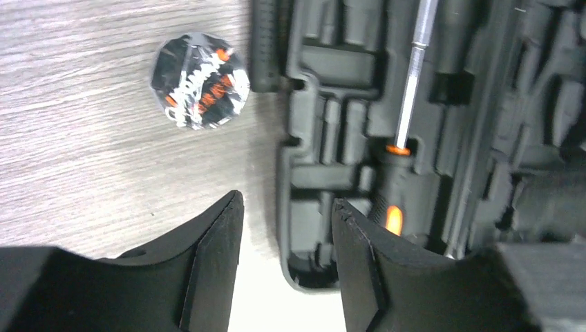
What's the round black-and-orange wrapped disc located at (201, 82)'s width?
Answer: 5.2 centimetres.
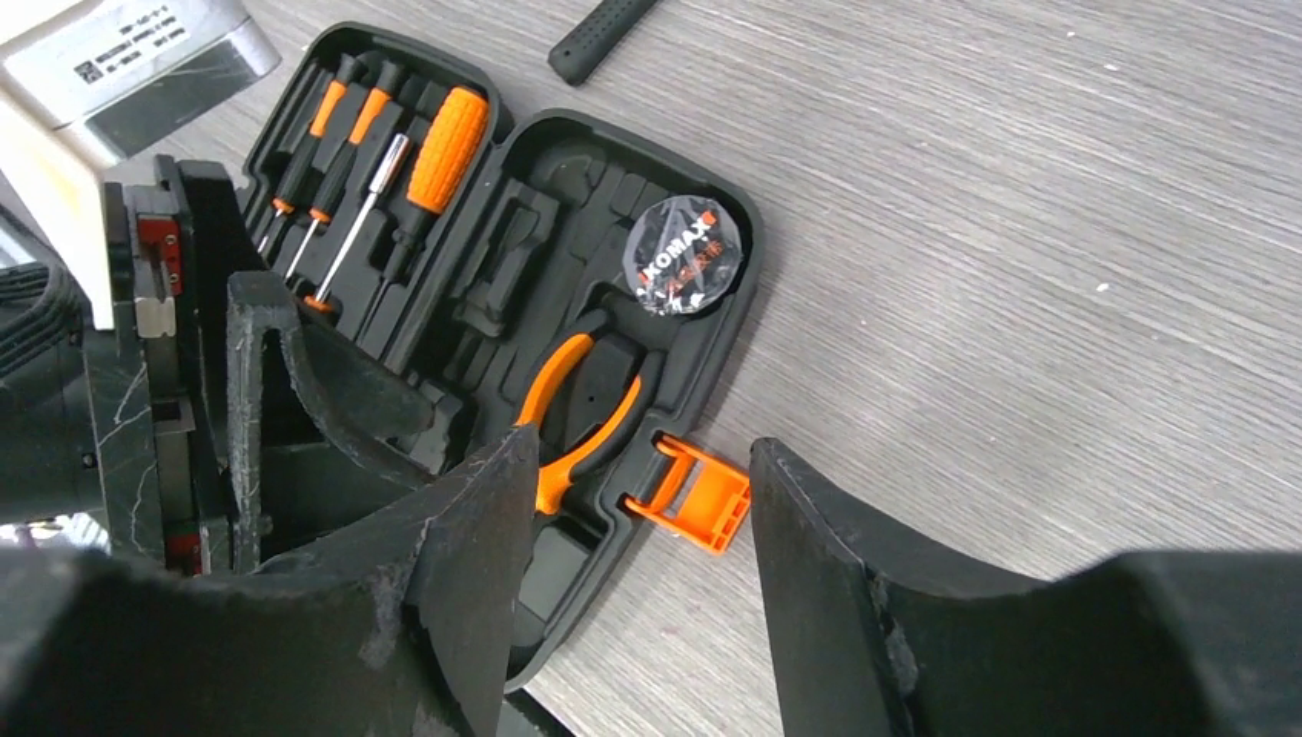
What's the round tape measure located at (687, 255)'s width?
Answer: 5.5 centimetres.
